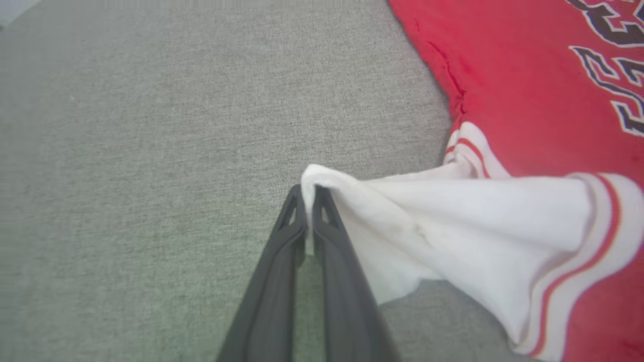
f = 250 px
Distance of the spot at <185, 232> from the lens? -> Estimated at 11.5 cm.
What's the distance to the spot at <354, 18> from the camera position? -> It's roughly 17.9 cm from the lens.
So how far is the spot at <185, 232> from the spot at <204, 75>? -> The distance is about 10.4 cm.
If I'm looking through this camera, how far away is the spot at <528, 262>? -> Looks like 9.6 cm.
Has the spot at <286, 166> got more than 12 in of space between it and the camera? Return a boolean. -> false
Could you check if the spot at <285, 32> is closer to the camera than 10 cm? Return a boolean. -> false
